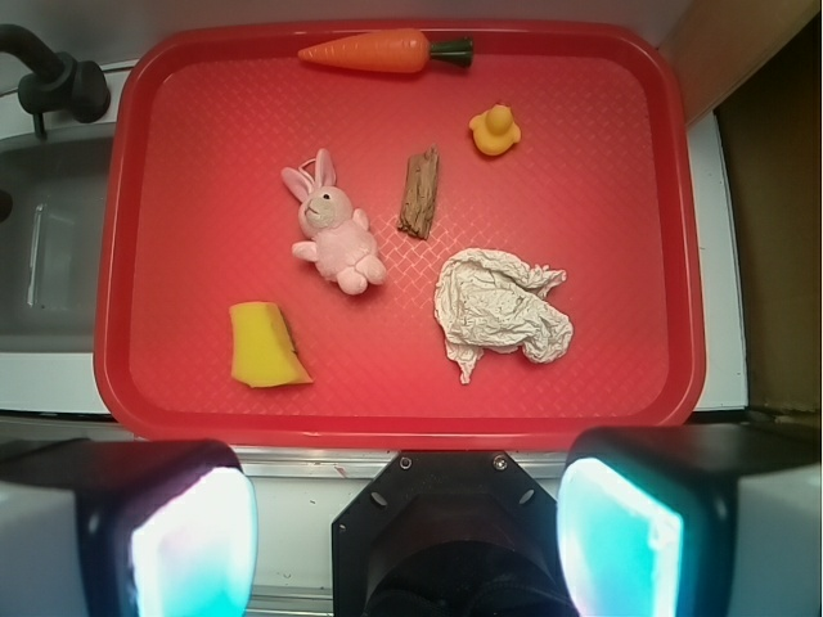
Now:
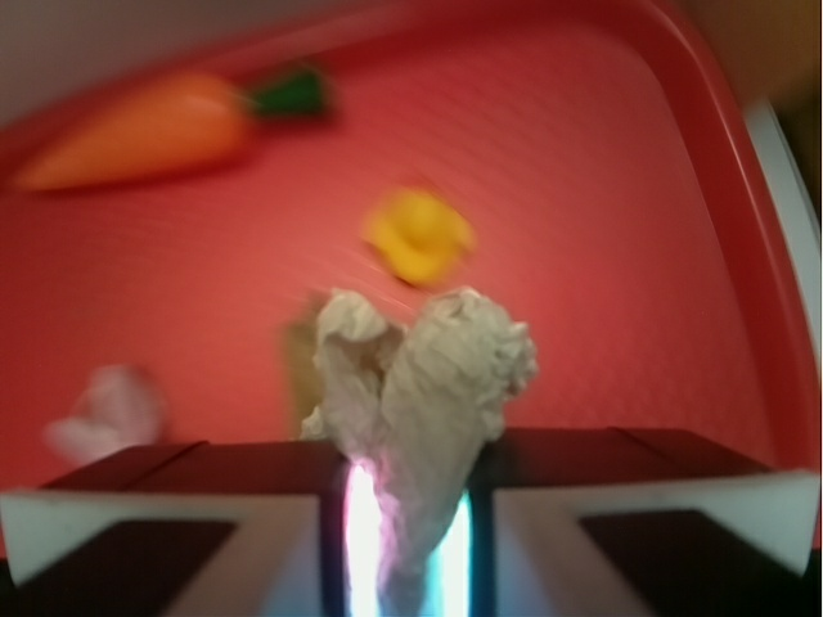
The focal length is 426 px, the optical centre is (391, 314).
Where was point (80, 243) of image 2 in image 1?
[322, 93]
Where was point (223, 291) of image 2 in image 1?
[389, 134]
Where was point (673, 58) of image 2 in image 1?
[655, 82]
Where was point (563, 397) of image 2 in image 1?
[547, 235]
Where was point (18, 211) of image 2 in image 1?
[292, 68]
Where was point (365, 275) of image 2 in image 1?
[462, 146]
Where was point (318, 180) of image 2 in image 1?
[452, 95]
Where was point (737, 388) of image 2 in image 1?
[649, 265]
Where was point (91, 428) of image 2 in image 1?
[305, 177]
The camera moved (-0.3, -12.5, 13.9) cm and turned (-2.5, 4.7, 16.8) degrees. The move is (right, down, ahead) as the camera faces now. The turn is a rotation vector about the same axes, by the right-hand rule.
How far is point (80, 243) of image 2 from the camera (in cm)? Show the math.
In image 1: (322, 93)
Lens distortion: too large to triangulate
Depth ≈ 15.7 cm
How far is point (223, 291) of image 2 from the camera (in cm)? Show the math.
In image 1: (389, 134)
Lens distortion: small
Corrected for the turn = (389, 134) rotated by (2.5, -4.7, -16.8) degrees = (298, 124)
Shift in y = 124 - 291 = -167 px
Pixels from centre = 124 - 314 = -190 px
Depth = (focal length · move down - pixels from centre · move ahead) / shift = (426 · (-12.5) - (-190) · 13.9) / (-167) = (-5325 - (-2641)) / (-167) = -2684 / (-167) = 16.1 cm
